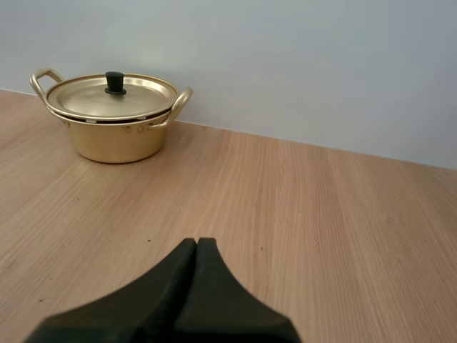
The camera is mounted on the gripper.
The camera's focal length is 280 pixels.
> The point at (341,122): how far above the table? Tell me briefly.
It's 4.9 cm up.
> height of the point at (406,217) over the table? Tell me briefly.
It's 0.0 cm up.
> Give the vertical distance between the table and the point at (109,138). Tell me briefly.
It's 4.6 cm up.
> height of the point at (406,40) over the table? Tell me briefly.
Its height is 17.9 cm.
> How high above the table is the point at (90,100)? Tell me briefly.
Its height is 7.5 cm.
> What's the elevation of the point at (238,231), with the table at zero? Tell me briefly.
It's 0.0 cm up.
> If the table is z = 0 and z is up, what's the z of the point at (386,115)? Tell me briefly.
It's 7.3 cm up.
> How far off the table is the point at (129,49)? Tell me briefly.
Its height is 10.9 cm.
